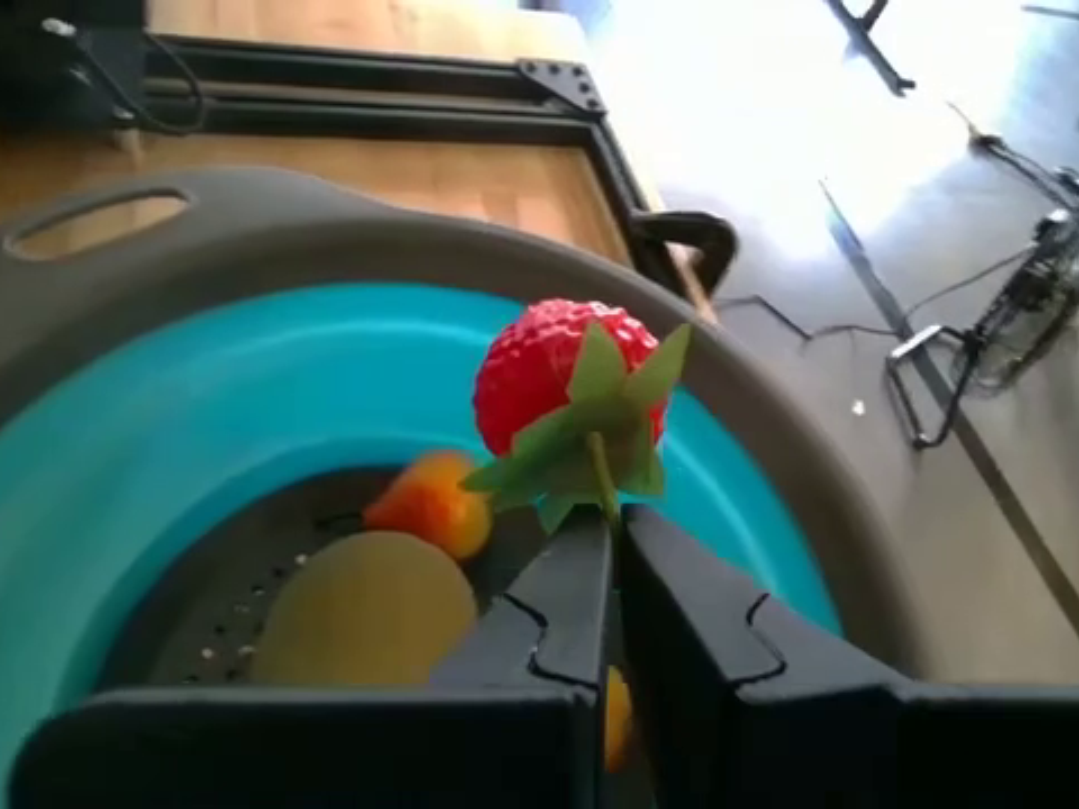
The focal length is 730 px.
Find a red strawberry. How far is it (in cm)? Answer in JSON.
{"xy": [524, 371], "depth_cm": 11.8}
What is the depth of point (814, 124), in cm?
240.1
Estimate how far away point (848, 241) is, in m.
2.082
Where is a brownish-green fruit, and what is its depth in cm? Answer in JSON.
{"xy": [374, 610], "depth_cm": 15.0}
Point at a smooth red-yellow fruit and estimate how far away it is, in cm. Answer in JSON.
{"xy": [425, 506], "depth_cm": 18.1}
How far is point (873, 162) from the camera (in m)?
2.363
